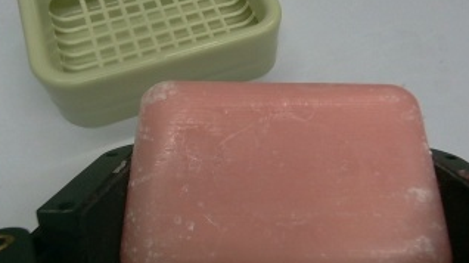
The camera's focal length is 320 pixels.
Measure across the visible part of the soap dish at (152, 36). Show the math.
Physical size ≈ 11.7 cm
Edge pixels: (27, 46), (276, 46)
Apparent size = 276 - 27 = 249 px
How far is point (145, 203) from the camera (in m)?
0.07
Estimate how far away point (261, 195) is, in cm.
7.1
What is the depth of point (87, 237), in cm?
6.3
